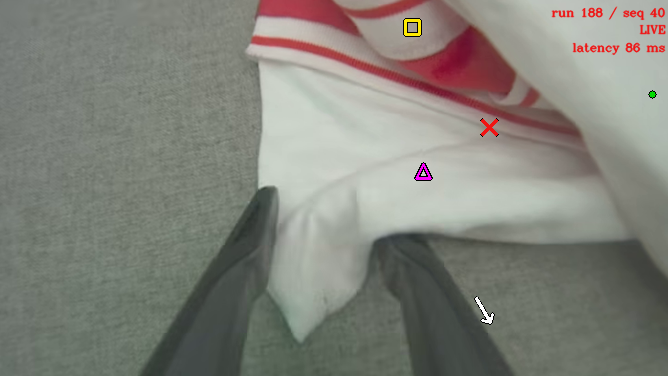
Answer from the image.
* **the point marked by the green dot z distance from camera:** 7 cm
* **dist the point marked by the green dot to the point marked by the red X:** 4 cm
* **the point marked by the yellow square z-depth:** 10 cm
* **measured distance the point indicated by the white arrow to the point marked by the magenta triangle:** 5 cm
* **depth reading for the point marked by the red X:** 11 cm
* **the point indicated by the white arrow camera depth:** 10 cm
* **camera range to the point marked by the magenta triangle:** 10 cm
